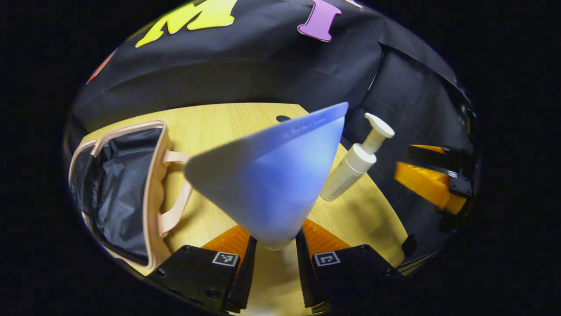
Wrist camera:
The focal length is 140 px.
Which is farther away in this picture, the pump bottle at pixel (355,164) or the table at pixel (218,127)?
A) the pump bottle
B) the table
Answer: B) the table
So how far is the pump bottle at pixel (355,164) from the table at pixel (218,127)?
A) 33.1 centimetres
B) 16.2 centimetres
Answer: A) 33.1 centimetres
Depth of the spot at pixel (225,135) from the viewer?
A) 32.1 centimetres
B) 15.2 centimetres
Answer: A) 32.1 centimetres
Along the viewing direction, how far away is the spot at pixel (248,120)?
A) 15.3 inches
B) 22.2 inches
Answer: A) 15.3 inches
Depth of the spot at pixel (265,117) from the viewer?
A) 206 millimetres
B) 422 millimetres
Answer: B) 422 millimetres
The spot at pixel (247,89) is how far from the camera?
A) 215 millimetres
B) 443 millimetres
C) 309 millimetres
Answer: B) 443 millimetres
